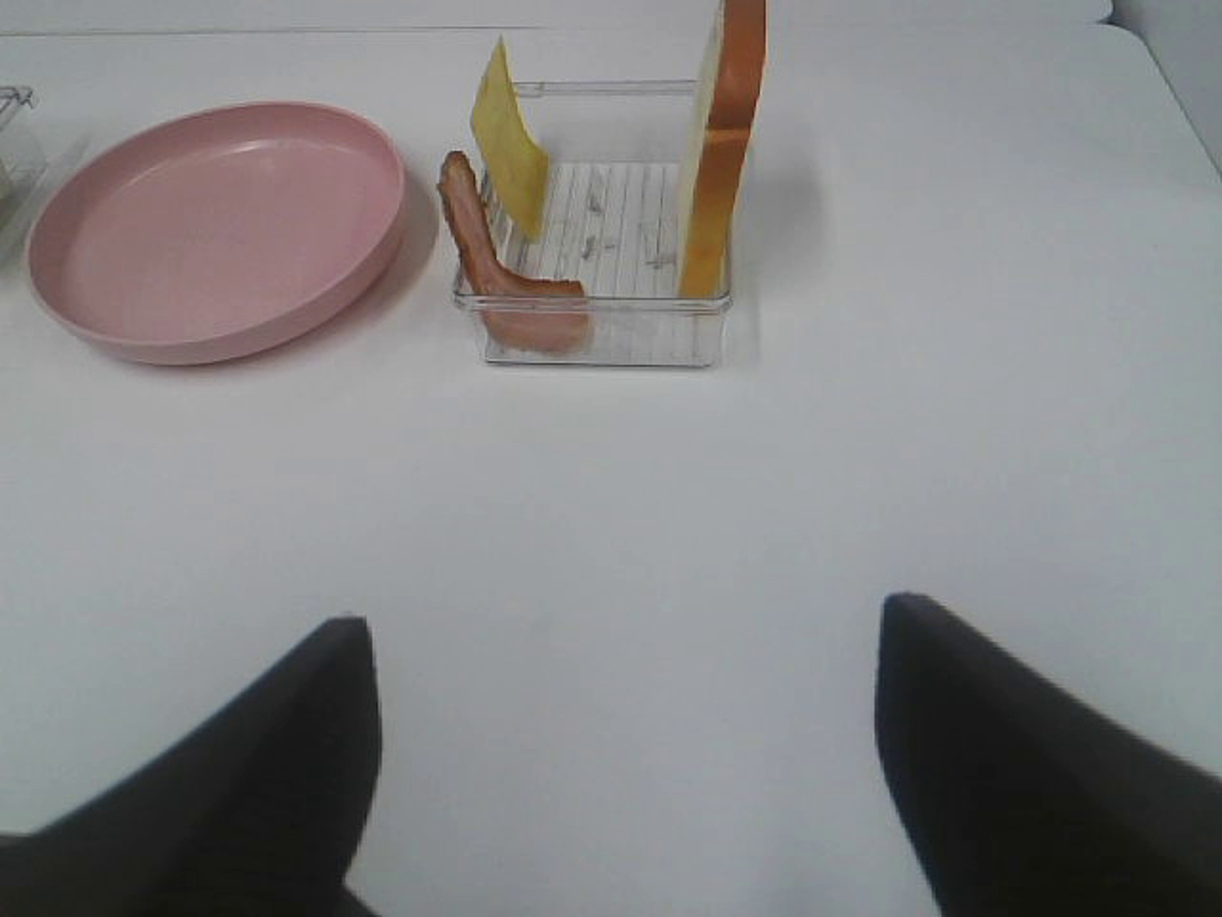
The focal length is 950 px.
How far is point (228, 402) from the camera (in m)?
0.476
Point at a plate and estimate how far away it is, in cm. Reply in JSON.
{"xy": [218, 234], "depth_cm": 55.2}
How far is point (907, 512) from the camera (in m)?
0.412
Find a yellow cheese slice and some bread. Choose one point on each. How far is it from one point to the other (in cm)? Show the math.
Yellow cheese slice: at (516, 161), depth ≈ 53.2 cm
Bread: at (732, 71), depth ≈ 41.0 cm
Offset in the image plane ≈ 10.4 cm
Depth offset = 53.2 - 41.0 = 12.2 cm
Total distance = sqrt(offset in the image plane^2 + depth offset^2) = sqrt(10.4^2 + 12.2^2) = 16.0 cm
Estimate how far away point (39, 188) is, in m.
0.601
